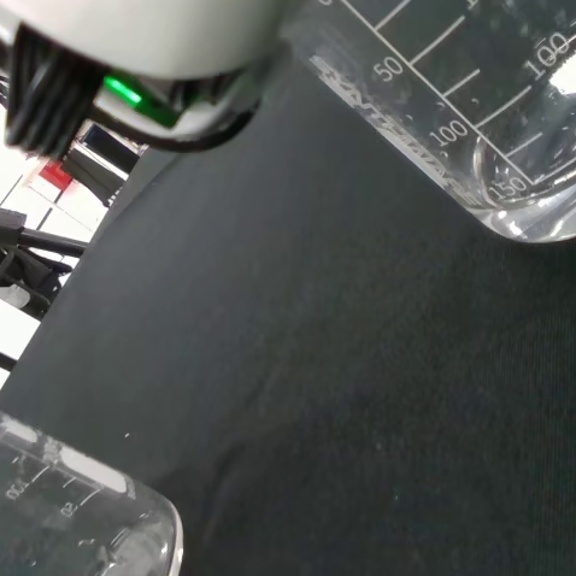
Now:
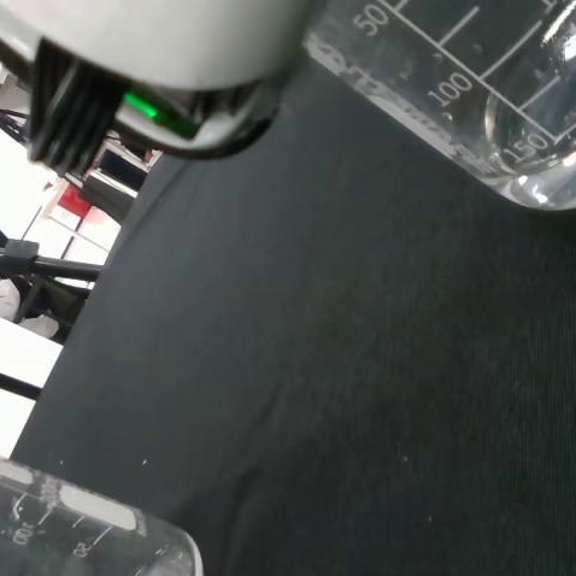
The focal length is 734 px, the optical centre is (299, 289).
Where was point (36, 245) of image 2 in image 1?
[24, 216]
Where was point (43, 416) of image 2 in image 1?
[20, 385]
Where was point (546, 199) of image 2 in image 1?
[521, 232]
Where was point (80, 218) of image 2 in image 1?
[60, 191]
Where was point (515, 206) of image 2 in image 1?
[494, 235]
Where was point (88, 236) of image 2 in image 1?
[66, 209]
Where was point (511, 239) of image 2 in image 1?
[488, 262]
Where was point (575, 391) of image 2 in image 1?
[530, 398]
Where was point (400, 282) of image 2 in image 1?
[386, 290]
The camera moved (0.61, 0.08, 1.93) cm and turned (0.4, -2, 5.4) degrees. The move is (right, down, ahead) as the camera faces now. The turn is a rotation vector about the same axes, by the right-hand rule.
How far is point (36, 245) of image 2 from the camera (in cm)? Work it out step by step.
Match in image 1: (24, 216)
Lens distortion: small
With the camera's turn undone = (24, 216) rotated by (-0.4, 2, -5.4) degrees = (48, 247)
Parallax in x = 48 - 36 = 12 px
Pixels from centre = 48 - 299 = -251 px
Depth = (focal length * move right - pixels from centre * move ahead) / parallax = (734 * 0.61 - (-251) * 1.93) / 12 = (447.74 - (-484.43)) / 12 = 932.17 / 12 = 77.7 cm
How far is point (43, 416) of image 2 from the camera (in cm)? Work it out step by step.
Match in image 1: (20, 385)
Lens distortion: small
With the camera's turn undone = (20, 385) rotated by (-0.4, 2, -5.4) degrees = (59, 413)
Parallax in x = 59 - 43 = 16 px
Pixels from centre = 59 - 299 = -240 px
Depth = (focal length * move right - pixels from centre * move ahead) / parallax = (734 * 0.61 - (-240) * 1.93) / 16 = (447.74 - (-463.2)) / 16 = 910.94 / 16 = 56.9 cm
